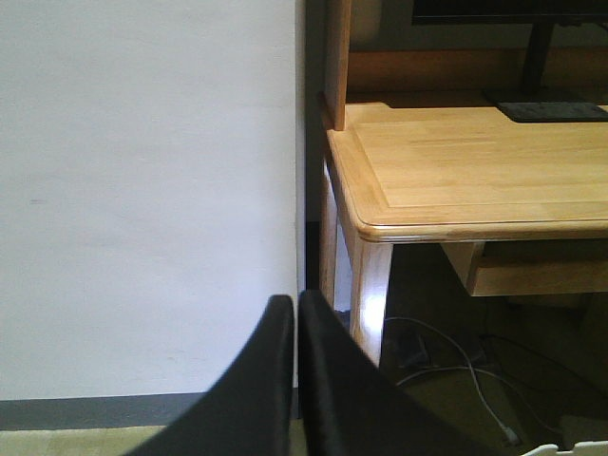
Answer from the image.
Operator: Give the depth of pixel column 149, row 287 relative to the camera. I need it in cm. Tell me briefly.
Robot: About 91.7cm from the camera.
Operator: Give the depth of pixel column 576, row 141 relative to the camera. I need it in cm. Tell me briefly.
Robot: About 72.5cm from the camera.
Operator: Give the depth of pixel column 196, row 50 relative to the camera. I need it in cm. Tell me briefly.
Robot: About 70.0cm from the camera.
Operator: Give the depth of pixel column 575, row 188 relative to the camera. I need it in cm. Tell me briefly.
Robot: About 59.6cm from the camera.
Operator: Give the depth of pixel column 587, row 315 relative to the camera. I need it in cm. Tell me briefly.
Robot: About 141.5cm from the camera.
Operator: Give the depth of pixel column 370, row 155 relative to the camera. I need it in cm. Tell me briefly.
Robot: About 69.2cm from the camera.
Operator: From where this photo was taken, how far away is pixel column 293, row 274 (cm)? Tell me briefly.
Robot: Looks like 91.6cm.
